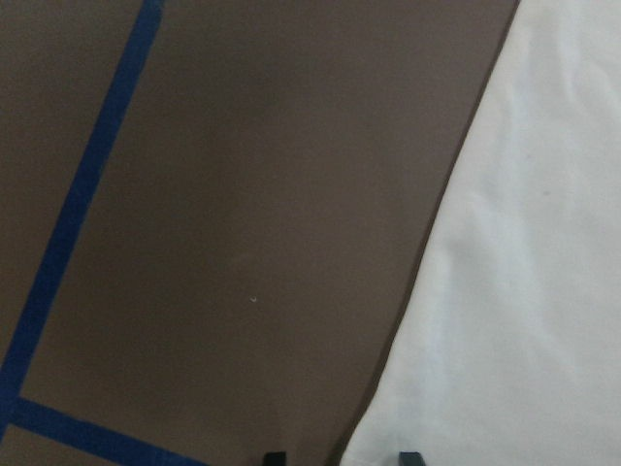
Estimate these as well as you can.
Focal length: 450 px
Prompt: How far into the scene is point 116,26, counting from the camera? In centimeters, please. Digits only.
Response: 18.7

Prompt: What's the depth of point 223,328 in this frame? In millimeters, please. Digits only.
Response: 174

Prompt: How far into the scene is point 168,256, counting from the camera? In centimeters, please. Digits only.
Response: 17.7

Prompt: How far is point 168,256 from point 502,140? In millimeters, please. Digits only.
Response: 140

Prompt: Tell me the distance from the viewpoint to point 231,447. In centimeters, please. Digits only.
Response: 16.8

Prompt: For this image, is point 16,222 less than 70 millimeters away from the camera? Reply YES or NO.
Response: NO

